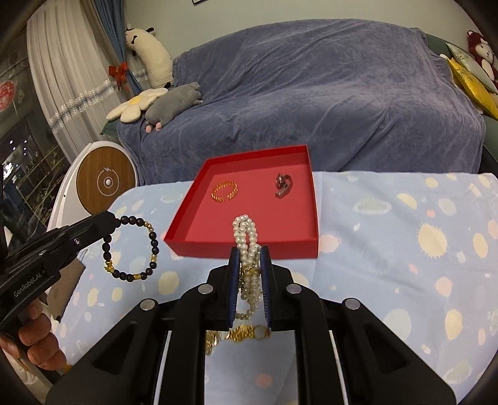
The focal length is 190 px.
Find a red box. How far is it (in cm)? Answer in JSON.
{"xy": [201, 230], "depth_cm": 35.5}
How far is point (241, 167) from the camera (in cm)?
45.1
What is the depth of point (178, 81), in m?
1.303
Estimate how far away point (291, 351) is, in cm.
17.1
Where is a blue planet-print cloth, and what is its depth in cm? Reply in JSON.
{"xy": [408, 244], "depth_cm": 20.9}
